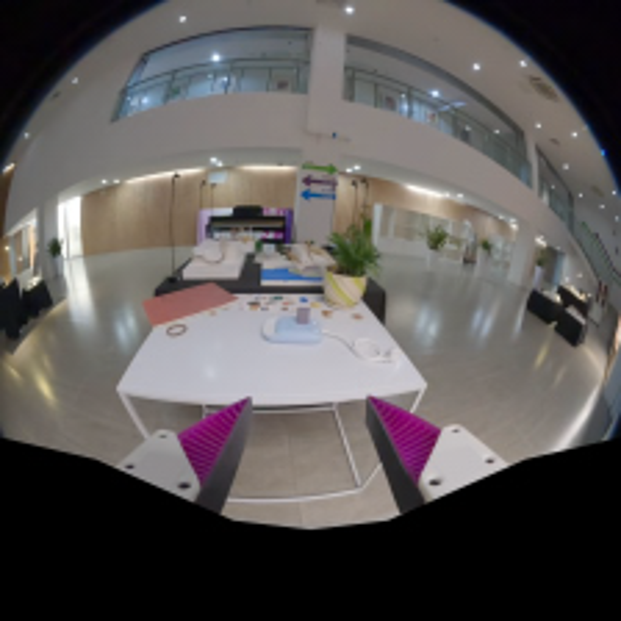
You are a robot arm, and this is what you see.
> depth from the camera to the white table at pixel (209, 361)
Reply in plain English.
The camera is separated from the white table at pixel (209, 361) by 0.60 metres.
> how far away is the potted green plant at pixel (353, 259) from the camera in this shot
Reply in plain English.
From where the picture was taken, the potted green plant at pixel (353, 259) is about 0.88 metres away.
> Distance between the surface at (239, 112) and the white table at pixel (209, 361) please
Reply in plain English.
Straight-line distance, the surface at (239, 112) to the white table at pixel (209, 361): 3.99 metres.
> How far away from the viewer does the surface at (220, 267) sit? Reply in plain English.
The distance between the lens and the surface at (220, 267) is 1.30 metres.
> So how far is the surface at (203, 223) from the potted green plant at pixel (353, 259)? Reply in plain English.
A string stretched from the surface at (203, 223) to the potted green plant at pixel (353, 259) would measure 5.30 metres.
